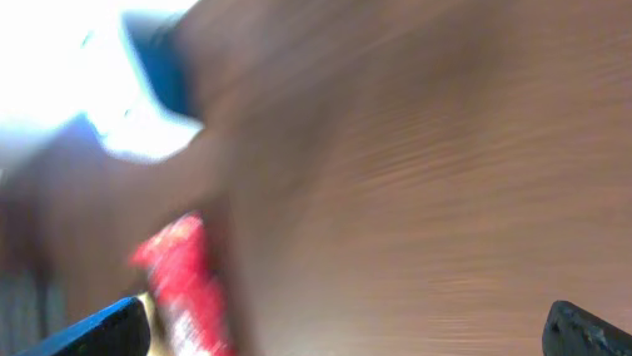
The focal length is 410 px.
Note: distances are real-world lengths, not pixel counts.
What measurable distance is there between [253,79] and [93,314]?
0.492 m

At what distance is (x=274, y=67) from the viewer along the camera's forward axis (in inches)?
14.33

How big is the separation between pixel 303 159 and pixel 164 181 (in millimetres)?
232

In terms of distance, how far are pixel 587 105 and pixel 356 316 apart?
8.23 inches

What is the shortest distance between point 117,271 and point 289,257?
354 mm

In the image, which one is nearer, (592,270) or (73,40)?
(592,270)

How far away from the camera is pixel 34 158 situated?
842mm

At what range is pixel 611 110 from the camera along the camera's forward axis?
195mm

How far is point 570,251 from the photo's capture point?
0.684ft

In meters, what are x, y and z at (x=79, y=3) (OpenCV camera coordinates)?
(-0.249, -0.185, 0.442)

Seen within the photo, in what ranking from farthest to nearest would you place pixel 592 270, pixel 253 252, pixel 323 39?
pixel 253 252 → pixel 323 39 → pixel 592 270

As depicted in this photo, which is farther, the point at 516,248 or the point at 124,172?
the point at 124,172

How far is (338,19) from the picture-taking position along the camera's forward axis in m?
0.314

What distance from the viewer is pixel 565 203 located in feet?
0.689

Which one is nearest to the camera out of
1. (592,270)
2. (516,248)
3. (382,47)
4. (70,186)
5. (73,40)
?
(592,270)

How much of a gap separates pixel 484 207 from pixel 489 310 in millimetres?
62

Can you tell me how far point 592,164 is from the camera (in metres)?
0.201

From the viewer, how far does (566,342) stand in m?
0.083

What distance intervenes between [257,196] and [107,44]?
217 millimetres

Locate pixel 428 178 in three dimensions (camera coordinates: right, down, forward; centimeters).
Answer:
(7.5, 0.0, 26.5)

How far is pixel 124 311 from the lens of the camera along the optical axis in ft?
0.295

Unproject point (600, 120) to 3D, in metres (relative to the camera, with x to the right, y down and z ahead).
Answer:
(0.147, -0.029, 0.198)

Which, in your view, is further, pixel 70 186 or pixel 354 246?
pixel 70 186
